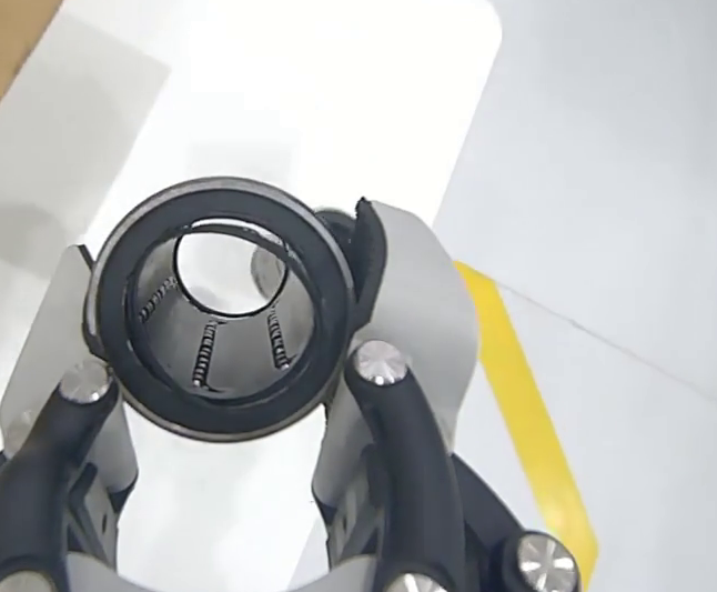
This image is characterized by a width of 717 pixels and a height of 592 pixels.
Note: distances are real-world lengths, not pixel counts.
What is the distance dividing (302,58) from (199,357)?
0.988 ft

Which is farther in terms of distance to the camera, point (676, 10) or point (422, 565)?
point (676, 10)

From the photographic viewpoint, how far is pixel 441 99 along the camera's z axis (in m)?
0.394

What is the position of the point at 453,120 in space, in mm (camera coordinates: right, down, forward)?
(67, -128, 397)

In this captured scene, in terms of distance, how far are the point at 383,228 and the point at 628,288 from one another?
131.0cm

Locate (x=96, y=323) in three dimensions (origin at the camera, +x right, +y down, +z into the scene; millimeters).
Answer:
(-48, 6, 90)

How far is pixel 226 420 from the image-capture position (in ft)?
0.313

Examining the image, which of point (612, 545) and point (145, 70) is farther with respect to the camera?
point (612, 545)

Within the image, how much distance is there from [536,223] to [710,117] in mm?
662

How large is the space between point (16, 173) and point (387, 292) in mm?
279

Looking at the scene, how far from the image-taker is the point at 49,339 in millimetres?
90

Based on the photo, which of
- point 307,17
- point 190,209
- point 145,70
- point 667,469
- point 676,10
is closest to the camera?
point 190,209

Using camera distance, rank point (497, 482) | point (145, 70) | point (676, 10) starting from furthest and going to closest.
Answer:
point (676, 10), point (497, 482), point (145, 70)

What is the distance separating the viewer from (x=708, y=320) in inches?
54.38

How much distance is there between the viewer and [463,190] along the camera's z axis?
1.129 m

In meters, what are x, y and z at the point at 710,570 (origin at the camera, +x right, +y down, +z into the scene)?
(0.771, 0.603, 1.323)

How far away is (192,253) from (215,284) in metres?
0.024

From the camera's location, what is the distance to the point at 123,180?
29.8cm

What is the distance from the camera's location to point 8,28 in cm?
13.6

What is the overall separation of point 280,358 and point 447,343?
0.033 meters

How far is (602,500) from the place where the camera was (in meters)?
1.199

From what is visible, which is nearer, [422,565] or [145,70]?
[422,565]

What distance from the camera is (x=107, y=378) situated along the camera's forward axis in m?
0.083
